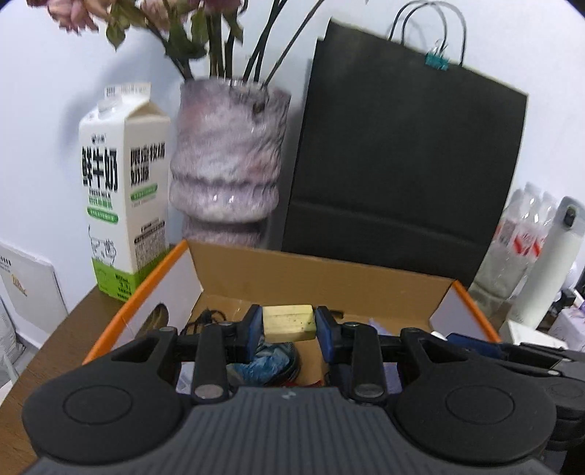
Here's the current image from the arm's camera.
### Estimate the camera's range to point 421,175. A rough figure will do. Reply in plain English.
The range from the camera to point 421,175 is 0.26 m.

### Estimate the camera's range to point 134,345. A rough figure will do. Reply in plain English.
The range from the camera to point 134,345 is 0.08 m.

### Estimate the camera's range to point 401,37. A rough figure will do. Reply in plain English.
The range from the camera to point 401,37 is 0.28 m.

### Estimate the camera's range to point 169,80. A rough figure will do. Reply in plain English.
The range from the camera to point 169,80 is 0.33 m.

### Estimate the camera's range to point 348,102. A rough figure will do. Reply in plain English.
The range from the camera to point 348,102 is 0.24 m.

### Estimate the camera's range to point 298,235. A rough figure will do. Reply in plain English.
The range from the camera to point 298,235 is 0.29 m.

